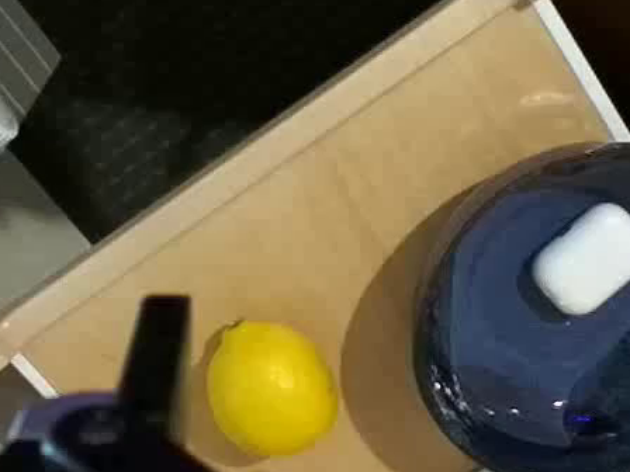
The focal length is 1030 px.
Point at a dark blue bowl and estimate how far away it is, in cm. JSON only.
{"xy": [577, 399], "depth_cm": 57.4}
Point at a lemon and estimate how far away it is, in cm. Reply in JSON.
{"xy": [270, 385], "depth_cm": 53.6}
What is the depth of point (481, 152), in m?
0.551
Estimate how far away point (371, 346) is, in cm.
59.6
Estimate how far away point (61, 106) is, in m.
1.208
